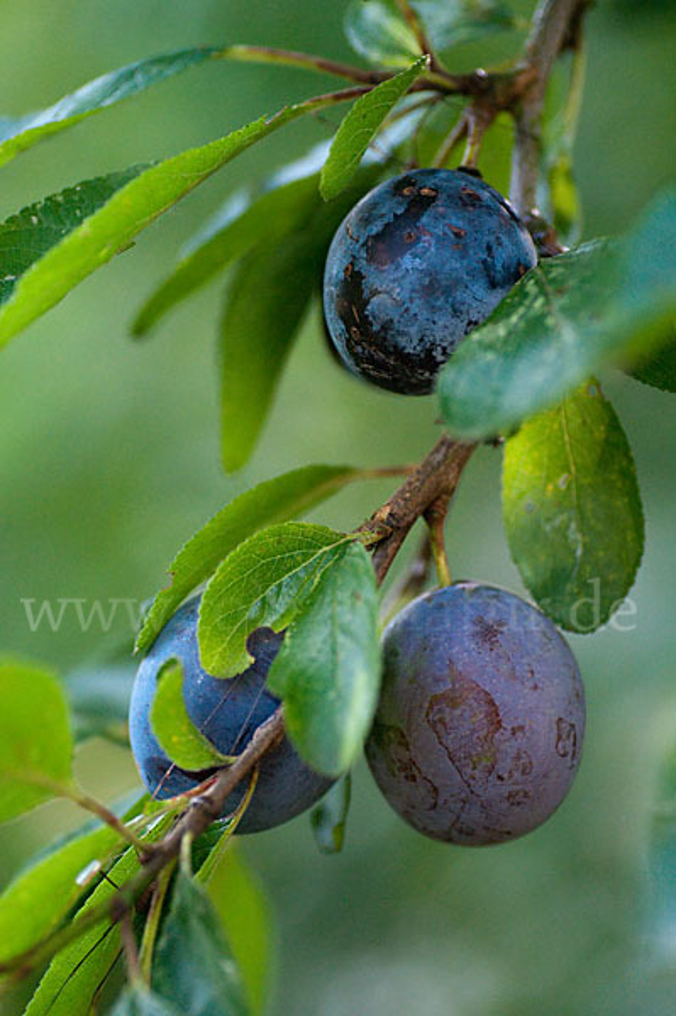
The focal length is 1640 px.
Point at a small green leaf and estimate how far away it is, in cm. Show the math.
Location: (573, 510)
Opposite edges: (568, 397), (581, 632)
Span in pixels = √((581 - 568)² + (632 - 397)²) = 235 px
Actual span ≈ 2.7 cm
Depth = focal length × actual span / span in pixels = 1640 × 2.7 / 235 = 18.8 cm
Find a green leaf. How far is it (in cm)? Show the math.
Location: (273, 319)
Opposite edges: (226, 468), (371, 166)
Span in pixels = √((371 - 226)² + (468 - 166)²) = 335 px
Actual span ≈ 4.6 cm
Depth = focal length × actual span / span in pixels = 1640 × 4.6 / 335 = 22.5 cm
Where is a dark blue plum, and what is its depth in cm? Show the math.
Location: (475, 715)
Opposite edges: (471, 583), (478, 844)
Span in pixels = √((478 - 471)² + (844 - 583)²) = 261 px
Actual span ≈ 2.8 cm
Depth = focal length × actual span / span in pixels = 1640 × 2.8 / 261 = 17.6 cm
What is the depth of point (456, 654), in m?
0.178
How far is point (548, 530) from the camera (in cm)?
19.0
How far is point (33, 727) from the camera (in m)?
0.149
